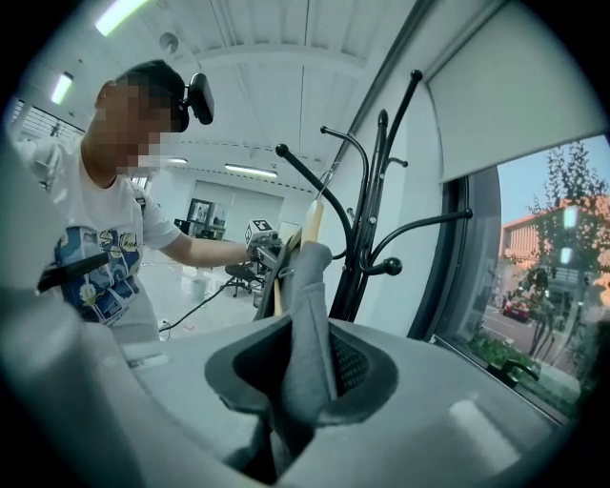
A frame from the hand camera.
how far away is the spot at pixel (199, 200) from the camera in this shot
In centimetres, please.

about 421.9 centimetres

What's the camera's distance to the spot at pixel (227, 303) (centimetres)?

about 222.8 centimetres

Now determine: the spot at pixel (248, 251) or the spot at pixel (200, 282), which is farther from the camera?

the spot at pixel (200, 282)

Given the spot at pixel (351, 258) and the spot at pixel (440, 244), return the one closer to the camera.

the spot at pixel (351, 258)

